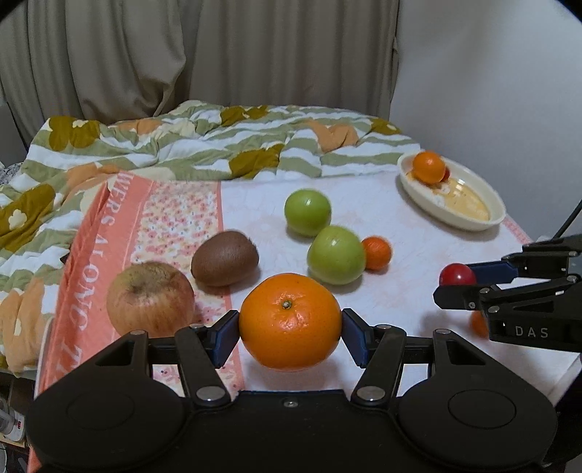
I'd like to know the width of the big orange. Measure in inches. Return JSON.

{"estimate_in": 2.1}

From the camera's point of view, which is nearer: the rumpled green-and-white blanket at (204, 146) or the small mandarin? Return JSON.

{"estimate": "small mandarin"}

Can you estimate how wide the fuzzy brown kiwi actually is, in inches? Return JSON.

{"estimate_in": 2.5}

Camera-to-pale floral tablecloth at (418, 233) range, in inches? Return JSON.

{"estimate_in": 12.9}

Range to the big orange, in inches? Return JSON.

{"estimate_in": 5.0}

